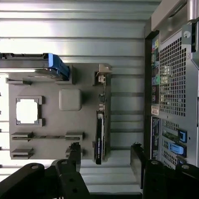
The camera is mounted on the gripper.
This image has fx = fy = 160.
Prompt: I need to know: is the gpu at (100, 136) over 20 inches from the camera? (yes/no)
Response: No

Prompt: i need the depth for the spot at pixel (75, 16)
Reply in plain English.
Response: Relative to the camera, the spot at pixel (75, 16) sits at a depth of 13.8 inches.

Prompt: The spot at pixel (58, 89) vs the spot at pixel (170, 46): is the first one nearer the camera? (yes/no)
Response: No

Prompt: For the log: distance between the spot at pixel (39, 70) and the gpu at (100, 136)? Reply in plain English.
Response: From the spot at pixel (39, 70) to the gpu at (100, 136) it is 5.8 inches.

